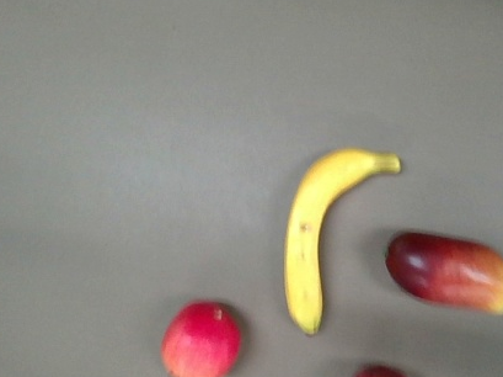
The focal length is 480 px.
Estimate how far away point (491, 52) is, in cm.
45.5
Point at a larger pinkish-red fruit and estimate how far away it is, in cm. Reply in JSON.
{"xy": [199, 349], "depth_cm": 44.4}
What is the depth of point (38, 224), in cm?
52.9
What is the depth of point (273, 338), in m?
0.50
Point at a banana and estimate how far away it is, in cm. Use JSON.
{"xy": [344, 168], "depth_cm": 45.3}
